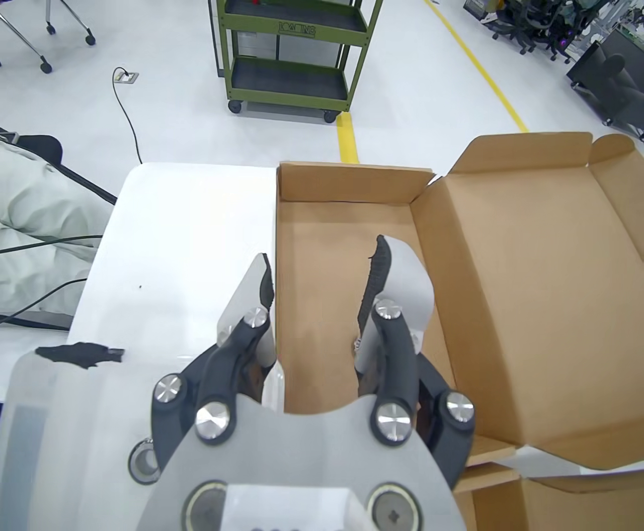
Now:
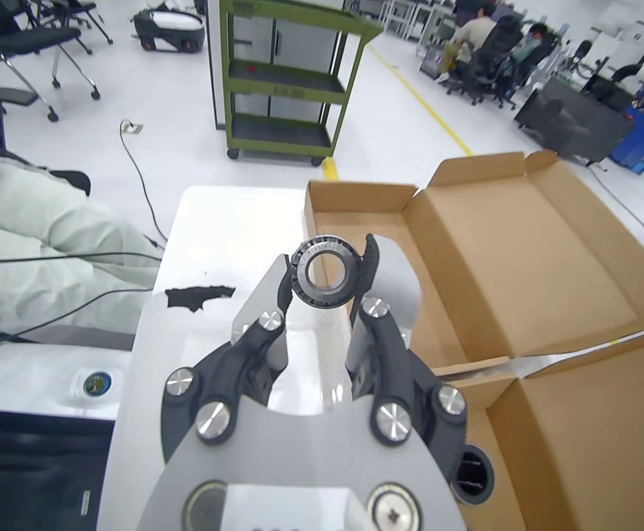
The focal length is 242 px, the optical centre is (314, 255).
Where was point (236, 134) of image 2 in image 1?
[237, 82]
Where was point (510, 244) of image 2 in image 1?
[552, 274]
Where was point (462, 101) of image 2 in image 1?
[509, 48]
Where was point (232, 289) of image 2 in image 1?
[121, 351]
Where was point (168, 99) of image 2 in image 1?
[167, 41]
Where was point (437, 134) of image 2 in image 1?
[476, 87]
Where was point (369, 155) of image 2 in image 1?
[392, 110]
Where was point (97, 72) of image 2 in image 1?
[94, 12]
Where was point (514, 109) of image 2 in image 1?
[568, 63]
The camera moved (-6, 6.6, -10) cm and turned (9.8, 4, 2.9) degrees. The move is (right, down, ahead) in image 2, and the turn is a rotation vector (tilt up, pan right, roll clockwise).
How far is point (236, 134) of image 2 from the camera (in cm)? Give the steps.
In image 1: (237, 82)
Lens distortion: small
Corrected for the turn = (237, 82) rotated by (-9.8, -4, -2.9) degrees = (219, 139)
Disparity in x = 219 - 236 = -17 px
Pixels from centre = 219 - 314 = -95 px
Depth = (focal length · move right - pixels from centre · move ahead) / disparity = (242 · (-6) - (-95) · (-10)) / (-17) = (-1452 - 950) / (-17) = -2402 / (-17) = 141.3 cm
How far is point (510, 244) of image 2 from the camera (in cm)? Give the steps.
In image 1: (552, 274)
Lens distortion: too large to triangulate
Depth ≈ 35.3 cm
